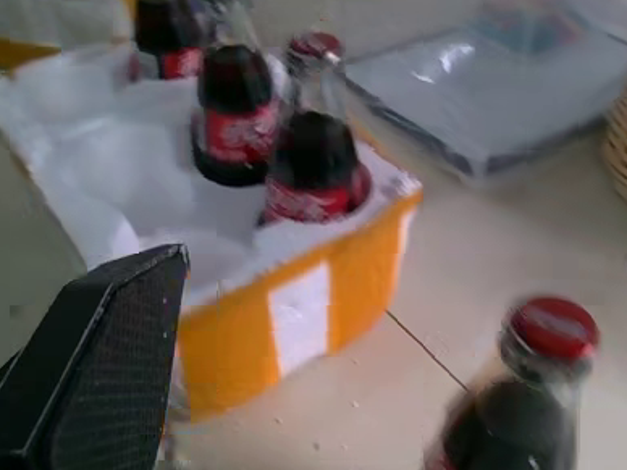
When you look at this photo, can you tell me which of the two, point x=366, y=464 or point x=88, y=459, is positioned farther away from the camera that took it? point x=366, y=464
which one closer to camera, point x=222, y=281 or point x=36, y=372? point x=36, y=372
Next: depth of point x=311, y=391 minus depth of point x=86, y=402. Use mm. approximately 296 mm
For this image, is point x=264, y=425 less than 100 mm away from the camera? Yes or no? no
